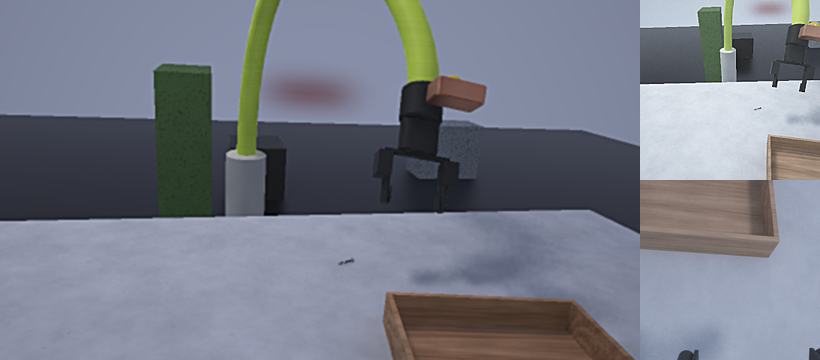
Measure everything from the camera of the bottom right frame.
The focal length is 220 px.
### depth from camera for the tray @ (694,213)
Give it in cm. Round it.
26 cm

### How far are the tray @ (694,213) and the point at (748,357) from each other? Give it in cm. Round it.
17 cm

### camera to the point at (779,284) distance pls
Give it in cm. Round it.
24 cm

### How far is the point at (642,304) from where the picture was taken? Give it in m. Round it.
0.21 m

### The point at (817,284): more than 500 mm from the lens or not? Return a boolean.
False

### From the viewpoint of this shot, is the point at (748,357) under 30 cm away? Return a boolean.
True

